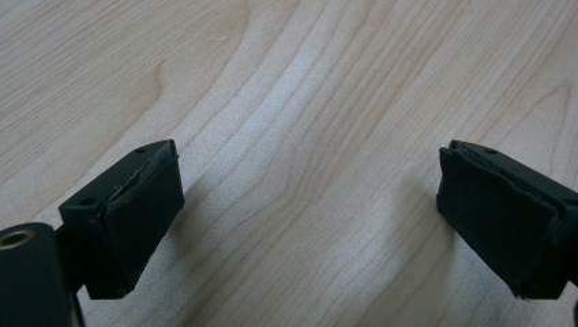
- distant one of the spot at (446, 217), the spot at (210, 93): spot at (210, 93)
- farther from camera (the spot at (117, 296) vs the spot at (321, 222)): spot at (321, 222)
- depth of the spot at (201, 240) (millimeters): 94
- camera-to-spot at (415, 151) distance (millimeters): 107
